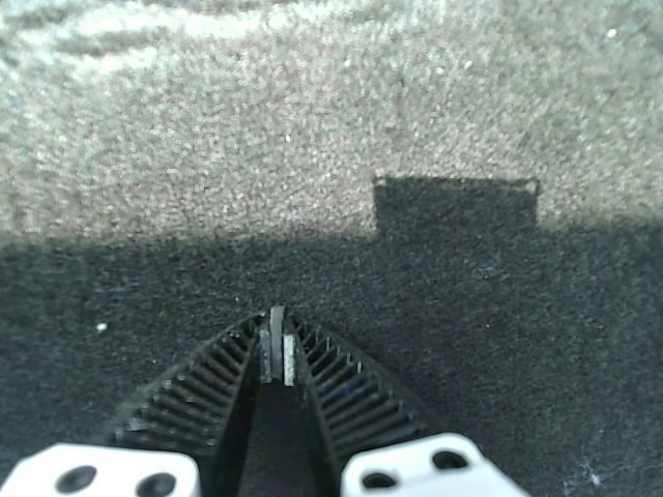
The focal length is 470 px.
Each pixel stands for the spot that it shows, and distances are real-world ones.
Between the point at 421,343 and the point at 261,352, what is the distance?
0.166 ft

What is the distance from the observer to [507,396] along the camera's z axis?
0.475 feet

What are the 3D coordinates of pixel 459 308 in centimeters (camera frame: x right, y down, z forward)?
(4.1, 2.0, 13.9)

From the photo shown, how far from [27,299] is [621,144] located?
173 millimetres

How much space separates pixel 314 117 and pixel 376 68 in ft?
0.068

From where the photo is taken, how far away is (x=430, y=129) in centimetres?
12.9

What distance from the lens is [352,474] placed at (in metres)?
0.070

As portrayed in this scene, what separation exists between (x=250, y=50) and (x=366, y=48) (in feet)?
0.099

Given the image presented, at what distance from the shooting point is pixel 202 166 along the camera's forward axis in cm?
12.9

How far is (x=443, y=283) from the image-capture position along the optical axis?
13.7cm

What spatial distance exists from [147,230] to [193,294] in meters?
0.022

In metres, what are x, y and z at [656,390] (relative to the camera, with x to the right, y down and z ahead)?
(0.104, 0.046, 0.145)

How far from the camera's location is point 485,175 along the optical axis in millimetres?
132

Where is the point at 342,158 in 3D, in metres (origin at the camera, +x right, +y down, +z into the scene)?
(0.006, -0.023, 0.130)

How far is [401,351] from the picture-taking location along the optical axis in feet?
0.464

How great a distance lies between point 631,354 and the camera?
0.142 metres

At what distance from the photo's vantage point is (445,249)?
0.444 feet

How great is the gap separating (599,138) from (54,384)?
0.173 metres
